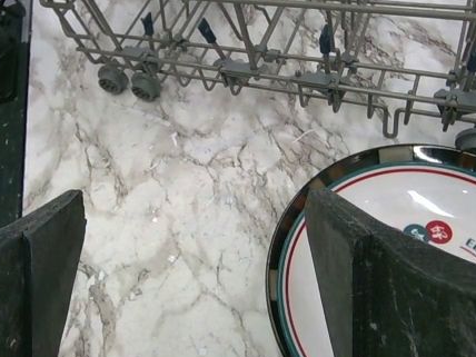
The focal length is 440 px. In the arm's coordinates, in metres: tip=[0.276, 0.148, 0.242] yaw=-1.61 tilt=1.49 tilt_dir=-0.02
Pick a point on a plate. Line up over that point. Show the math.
Plate: at (456, 201)
Spot straight below the gripper: (272, 333)
Error right in the picture ≈ 0.150 m
Error up in the picture ≈ 0.076 m
Picture right, in the arm's axes = (cos(yaw), sin(yaw)) = (cos(-1.61), sin(-1.61)) = (-0.039, -0.999)
Picture up, in the arm's axes = (-sin(yaw), cos(yaw)) = (0.999, -0.039)
Move = error right * picture right + error up * picture up = 0.150 * (-0.039, -0.999) + 0.076 * (0.999, -0.039) = (0.070, -0.153) m
Goal = tip + move = (0.276, 0.148) + (0.070, -0.153) = (0.346, -0.005) m
Distance to move = sqrt(0.070^2 + (-0.153)^2) = 0.168 m
Lined up to begin with (within 0.02 m)? 0.168 >= 0.02, so no
